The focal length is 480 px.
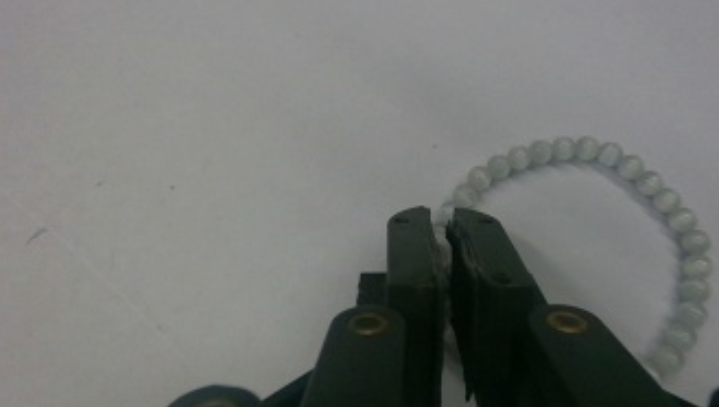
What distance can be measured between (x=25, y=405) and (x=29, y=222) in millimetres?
44

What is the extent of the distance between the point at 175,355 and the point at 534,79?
0.369 ft

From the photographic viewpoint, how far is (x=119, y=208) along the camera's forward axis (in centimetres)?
12.5

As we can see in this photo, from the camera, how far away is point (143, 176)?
0.127 metres

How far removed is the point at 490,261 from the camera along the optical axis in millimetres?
79

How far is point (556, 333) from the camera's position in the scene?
0.220 ft

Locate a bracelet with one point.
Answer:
(639, 235)

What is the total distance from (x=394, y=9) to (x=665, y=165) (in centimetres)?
8.5

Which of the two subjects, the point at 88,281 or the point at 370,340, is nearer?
the point at 370,340

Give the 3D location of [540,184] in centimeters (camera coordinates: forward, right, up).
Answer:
(11.5, 4.5, 0.5)

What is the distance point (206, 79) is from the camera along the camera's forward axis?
0.136 meters

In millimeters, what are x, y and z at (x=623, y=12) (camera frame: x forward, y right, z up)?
(131, 75, 55)

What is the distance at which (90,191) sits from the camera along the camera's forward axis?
0.418 feet

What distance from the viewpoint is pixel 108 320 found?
11.4cm

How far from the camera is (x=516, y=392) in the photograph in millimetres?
75

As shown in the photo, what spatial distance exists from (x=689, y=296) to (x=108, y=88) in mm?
158

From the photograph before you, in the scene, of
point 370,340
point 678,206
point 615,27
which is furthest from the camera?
point 615,27
